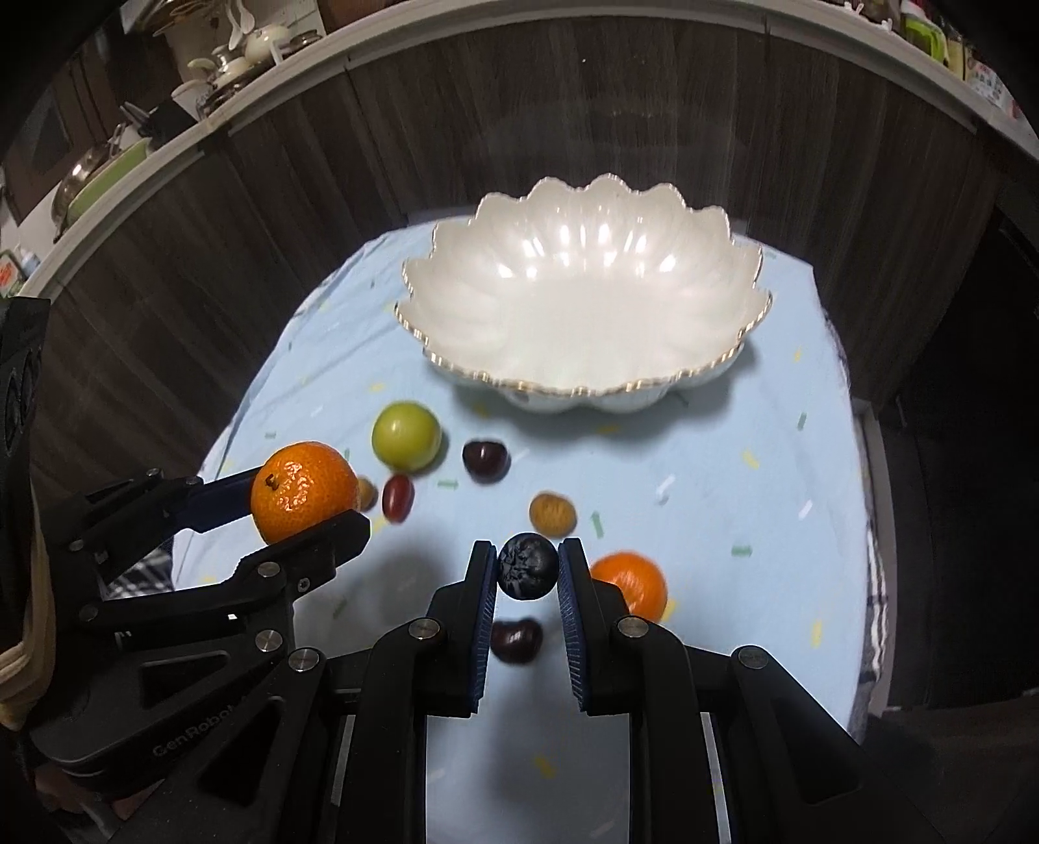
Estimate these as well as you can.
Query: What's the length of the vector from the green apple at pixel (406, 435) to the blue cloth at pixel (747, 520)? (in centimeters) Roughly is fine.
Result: 22 cm or so.
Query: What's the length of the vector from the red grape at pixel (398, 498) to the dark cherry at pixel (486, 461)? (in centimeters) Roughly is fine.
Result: 6 cm or so.
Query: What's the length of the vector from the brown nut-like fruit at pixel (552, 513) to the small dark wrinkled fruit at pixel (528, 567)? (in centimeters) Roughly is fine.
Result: 11 cm or so.
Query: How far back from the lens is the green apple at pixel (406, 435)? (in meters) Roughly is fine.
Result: 0.25 m or so.
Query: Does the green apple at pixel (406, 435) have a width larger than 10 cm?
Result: No.
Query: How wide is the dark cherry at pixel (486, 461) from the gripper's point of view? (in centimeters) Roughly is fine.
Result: Approximately 3 cm.
